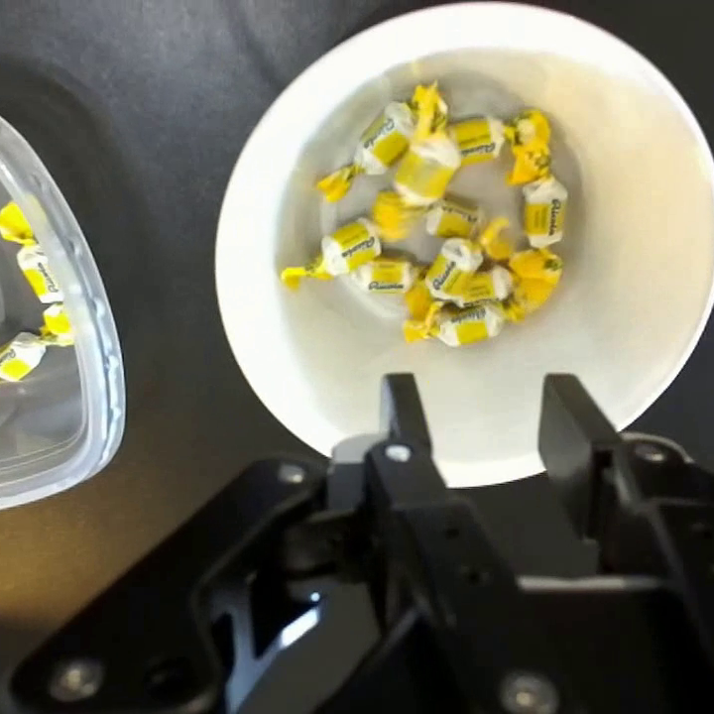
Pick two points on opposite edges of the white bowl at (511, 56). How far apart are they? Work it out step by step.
Real span ≈ 15.6 cm
Opposite edges: (230, 180), (712, 301)
Apparent span = √((712 - 230)² + (301 - 180)²) = 497 px
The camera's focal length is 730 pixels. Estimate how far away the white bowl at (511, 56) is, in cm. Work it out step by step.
Depth = focal length · real span / apparent span = 730 · 15.6 / 497 = 22.9 cm
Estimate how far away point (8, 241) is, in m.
0.306
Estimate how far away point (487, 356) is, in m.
0.305
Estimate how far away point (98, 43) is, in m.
0.273
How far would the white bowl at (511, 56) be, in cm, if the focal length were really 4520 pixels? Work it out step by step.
Depth = focal length · real span / apparent span = 4520 · 15.6 / 497 = 141.9 cm
